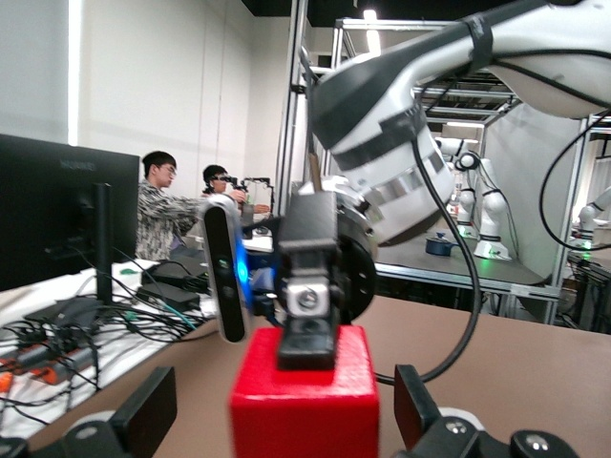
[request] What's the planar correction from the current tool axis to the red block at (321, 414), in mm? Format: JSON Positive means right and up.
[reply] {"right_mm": 16, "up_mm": -14}
